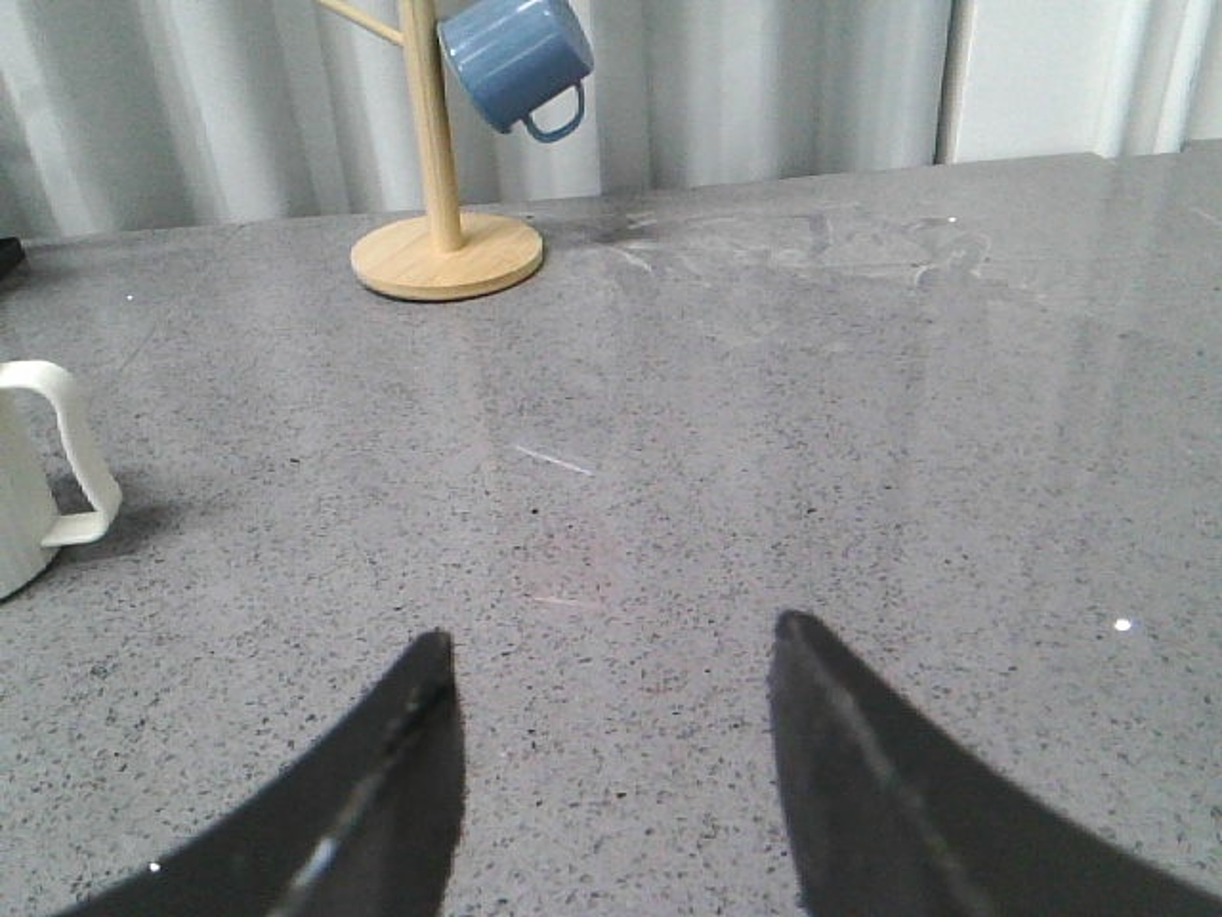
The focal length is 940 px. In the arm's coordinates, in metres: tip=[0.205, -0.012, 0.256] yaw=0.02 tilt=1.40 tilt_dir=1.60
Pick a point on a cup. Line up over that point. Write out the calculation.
Cup: at (35, 530)
Spot straight below the gripper: below the image
Offset right in the image: about -0.234 m
Offset up in the image: about 0.216 m
Image right, in the arm's axes = (cos(yaw), sin(yaw)) = (cos(0.02), sin(0.02)) = (1.000, 0.020)
Image up, in the arm's axes = (-sin(yaw), cos(yaw)) = (-0.020, 1.000)
Move = offset right * image right + offset up * image up = -0.234 * (1.000, 0.020) + 0.216 * (-0.020, 1.000) = (-0.238, 0.211) m
New position = tip + move = (0.205, -0.012) + (-0.238, 0.211) = (-0.033, 0.199) m
Length of the move = sqrt((-0.238)^2 + 0.211^2) = 0.318 m
Lined up to begin with (within 0.02 m)? 0.318 >= 0.02, so no
